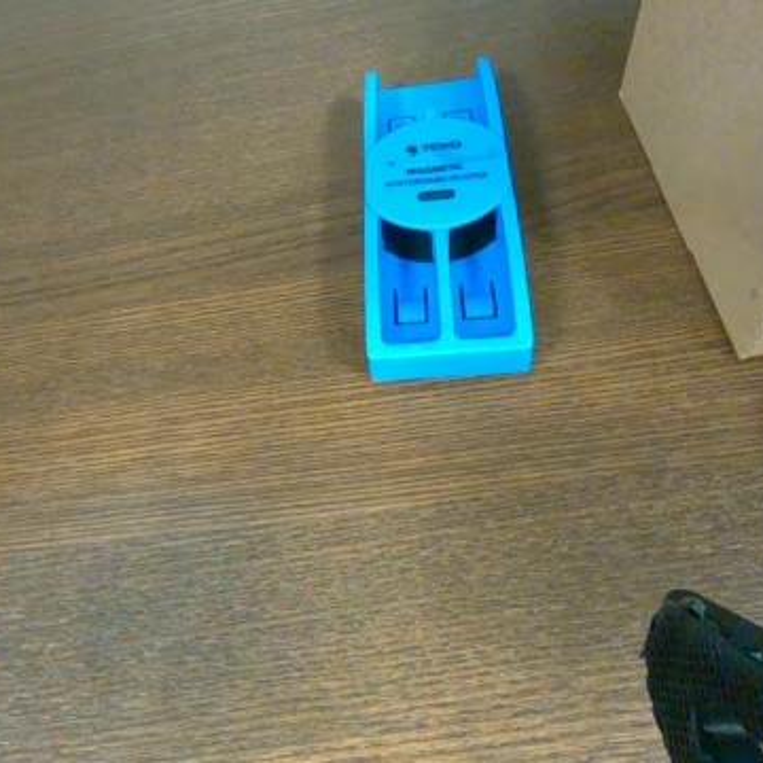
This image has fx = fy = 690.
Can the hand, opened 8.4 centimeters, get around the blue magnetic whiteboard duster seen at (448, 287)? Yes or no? Yes
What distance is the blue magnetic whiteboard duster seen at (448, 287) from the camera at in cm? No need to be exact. 22 centimeters
